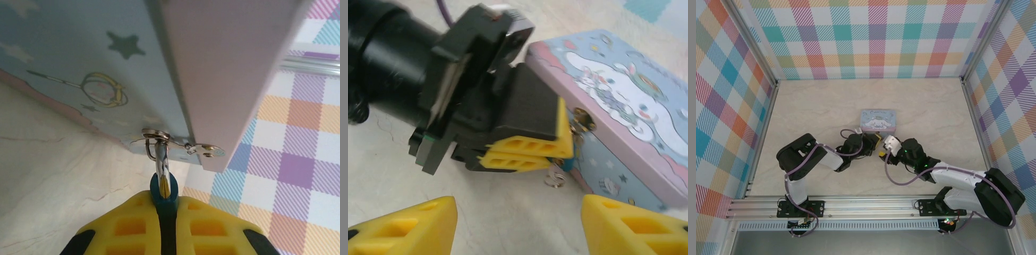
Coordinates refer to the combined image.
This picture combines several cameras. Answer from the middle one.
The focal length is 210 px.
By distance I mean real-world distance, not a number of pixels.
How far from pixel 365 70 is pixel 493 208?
0.140m

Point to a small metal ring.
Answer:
(554, 179)

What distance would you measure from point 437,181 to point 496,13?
149 mm

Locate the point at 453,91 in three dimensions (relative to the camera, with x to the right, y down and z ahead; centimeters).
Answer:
(-2.9, -1.7, 9.6)

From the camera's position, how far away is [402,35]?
0.100 m

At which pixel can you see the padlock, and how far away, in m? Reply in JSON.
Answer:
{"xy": [568, 163], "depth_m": 0.148}

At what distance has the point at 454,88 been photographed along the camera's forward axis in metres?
0.095

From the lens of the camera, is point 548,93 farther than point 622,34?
No

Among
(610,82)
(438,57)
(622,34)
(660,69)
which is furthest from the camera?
(622,34)

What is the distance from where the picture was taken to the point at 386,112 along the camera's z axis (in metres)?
0.111

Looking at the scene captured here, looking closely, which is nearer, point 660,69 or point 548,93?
point 548,93

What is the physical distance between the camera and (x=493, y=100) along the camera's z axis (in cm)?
11.7

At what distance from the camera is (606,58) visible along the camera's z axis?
0.208 m

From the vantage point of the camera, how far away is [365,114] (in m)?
0.105

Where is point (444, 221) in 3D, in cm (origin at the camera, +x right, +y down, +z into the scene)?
(-2.8, 3.6, 8.1)

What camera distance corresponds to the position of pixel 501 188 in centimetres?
19.5

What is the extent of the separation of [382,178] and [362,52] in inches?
5.11

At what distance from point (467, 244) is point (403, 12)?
0.165m

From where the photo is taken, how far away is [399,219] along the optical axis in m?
0.072
